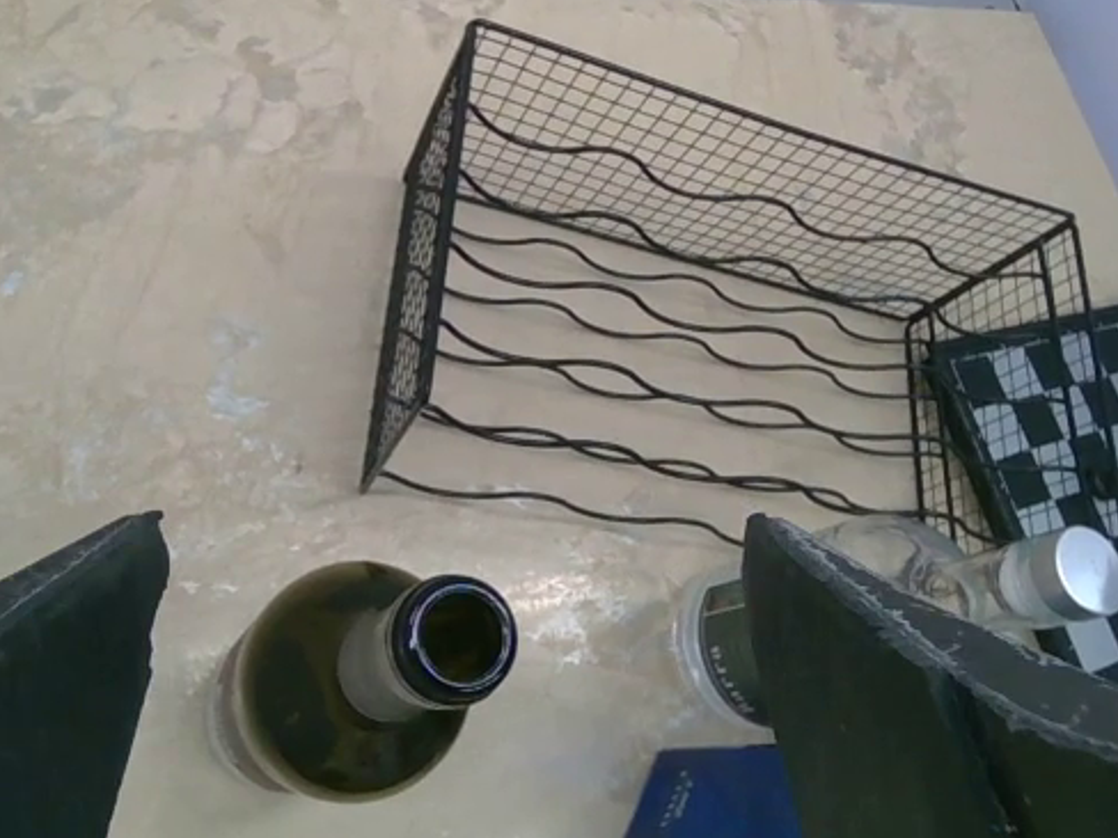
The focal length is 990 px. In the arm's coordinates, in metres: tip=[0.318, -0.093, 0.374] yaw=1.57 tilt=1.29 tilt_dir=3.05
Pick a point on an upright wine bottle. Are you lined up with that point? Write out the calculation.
Upright wine bottle: at (301, 713)
Spot straight below the gripper: (294, 672)
Offset right in the picture ≈ 0.003 m
Offset up in the picture ≈ -0.011 m
Picture right, in the arm's axes = (cos(yaw), sin(yaw)) = (cos(1.57), sin(1.57)) = (0.001, 1.000)
Picture up, in the arm's axes = (-sin(yaw), cos(yaw)) = (-1.000, 0.001)
Move = offset right · picture right + offset up · picture up = 0.003 · (0.001, 1.000) + (-0.011) · (-1.000, 0.001) = (0.011, 0.003) m
Goal = tip + move = (0.318, -0.093) + (0.011, 0.003) = (0.329, -0.090) m
Length of the move = √(0.011² + 0.003²) = 0.011 m
Lined up (within 0.02 m)? 0.011 < 0.02, so yes
